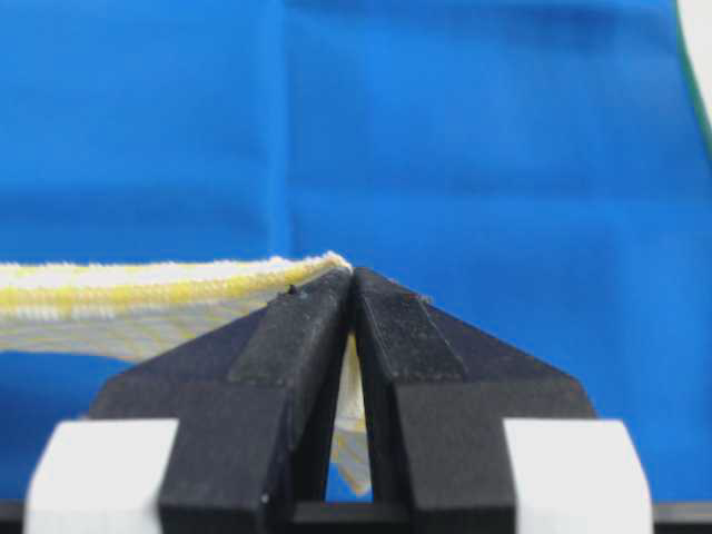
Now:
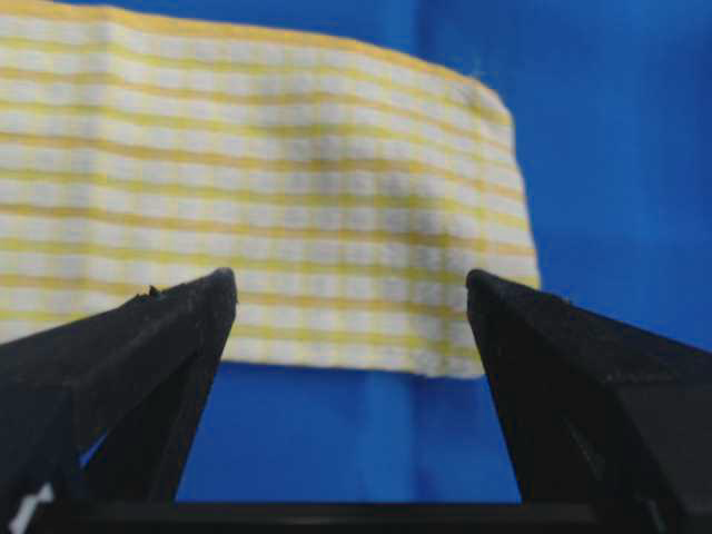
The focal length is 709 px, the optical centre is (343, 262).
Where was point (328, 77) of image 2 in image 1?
hidden
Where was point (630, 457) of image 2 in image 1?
on the gripper
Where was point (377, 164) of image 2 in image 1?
hidden
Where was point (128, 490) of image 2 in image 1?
on the gripper
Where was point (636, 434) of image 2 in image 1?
on the gripper
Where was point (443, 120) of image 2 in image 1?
hidden
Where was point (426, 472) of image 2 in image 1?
out of view
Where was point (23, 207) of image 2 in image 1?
out of view
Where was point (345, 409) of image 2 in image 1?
out of view
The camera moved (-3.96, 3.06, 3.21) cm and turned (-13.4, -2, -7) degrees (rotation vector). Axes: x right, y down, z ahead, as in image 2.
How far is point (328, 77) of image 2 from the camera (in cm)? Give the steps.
Same point in image 1: hidden, so can't triangulate
Depth ≈ 26.9 cm
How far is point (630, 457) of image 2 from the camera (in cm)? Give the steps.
Same point in image 1: it moves with the camera, so can't triangulate
Depth ≈ 8.8 cm
